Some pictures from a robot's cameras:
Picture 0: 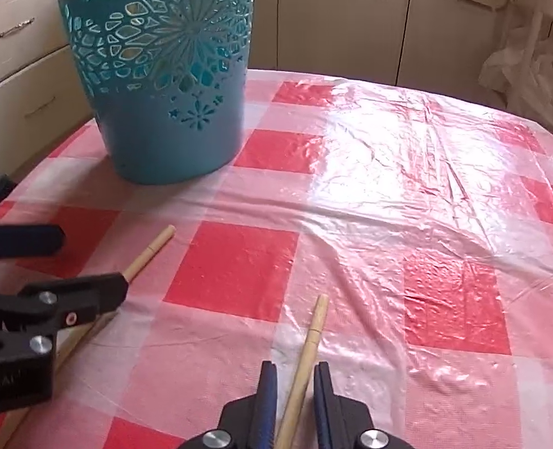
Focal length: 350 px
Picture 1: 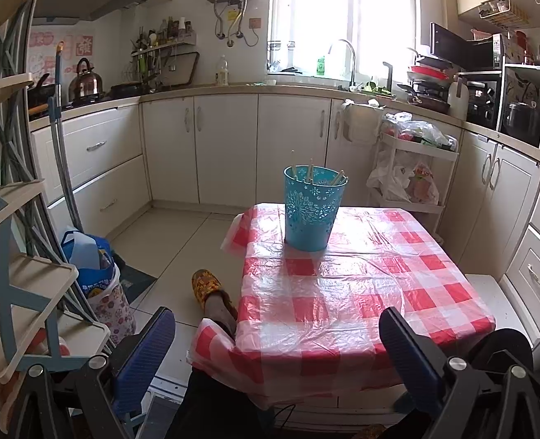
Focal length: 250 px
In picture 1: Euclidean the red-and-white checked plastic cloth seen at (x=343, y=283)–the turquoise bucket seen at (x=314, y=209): 16 centimetres
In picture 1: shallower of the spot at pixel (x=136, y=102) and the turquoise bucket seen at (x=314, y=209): the turquoise bucket seen at (x=314, y=209)
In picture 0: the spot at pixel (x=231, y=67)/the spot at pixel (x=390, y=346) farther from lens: the spot at pixel (x=231, y=67)
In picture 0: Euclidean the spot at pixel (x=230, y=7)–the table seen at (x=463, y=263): 19 centimetres
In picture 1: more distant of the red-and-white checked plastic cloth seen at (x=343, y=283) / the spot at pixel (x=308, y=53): the spot at pixel (x=308, y=53)
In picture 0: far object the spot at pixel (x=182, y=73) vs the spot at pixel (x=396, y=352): the spot at pixel (x=182, y=73)
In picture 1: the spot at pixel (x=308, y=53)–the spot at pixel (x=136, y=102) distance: 123 centimetres
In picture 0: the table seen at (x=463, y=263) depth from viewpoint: 17 centimetres
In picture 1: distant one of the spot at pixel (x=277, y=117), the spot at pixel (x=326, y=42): the spot at pixel (x=326, y=42)
